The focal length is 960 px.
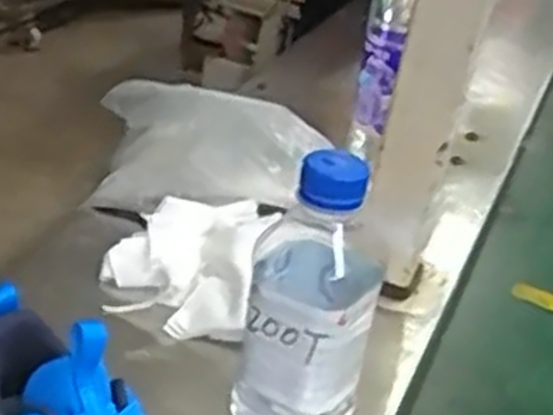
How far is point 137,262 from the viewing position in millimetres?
628

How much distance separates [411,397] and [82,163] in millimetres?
1715

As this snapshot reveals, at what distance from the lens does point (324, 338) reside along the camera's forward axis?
0.47 metres

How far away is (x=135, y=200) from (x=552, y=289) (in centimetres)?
32.0

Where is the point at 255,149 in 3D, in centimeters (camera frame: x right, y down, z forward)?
(-1.6, -4.0, 67.6)

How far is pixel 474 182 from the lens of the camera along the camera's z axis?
837mm

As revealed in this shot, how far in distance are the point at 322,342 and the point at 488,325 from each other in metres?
0.26

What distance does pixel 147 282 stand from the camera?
62.1 cm

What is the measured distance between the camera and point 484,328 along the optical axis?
69.2 cm

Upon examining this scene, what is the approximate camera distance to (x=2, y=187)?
2.20 meters

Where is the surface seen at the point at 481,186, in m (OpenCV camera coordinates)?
(0.169, -0.017, 0.835)

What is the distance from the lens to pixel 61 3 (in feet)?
9.06

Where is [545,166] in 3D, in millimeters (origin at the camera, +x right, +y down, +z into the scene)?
(249, -38, 944)

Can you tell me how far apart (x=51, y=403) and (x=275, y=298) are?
133 millimetres

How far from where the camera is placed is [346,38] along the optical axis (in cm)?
179.7

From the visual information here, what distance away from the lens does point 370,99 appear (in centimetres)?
72.2
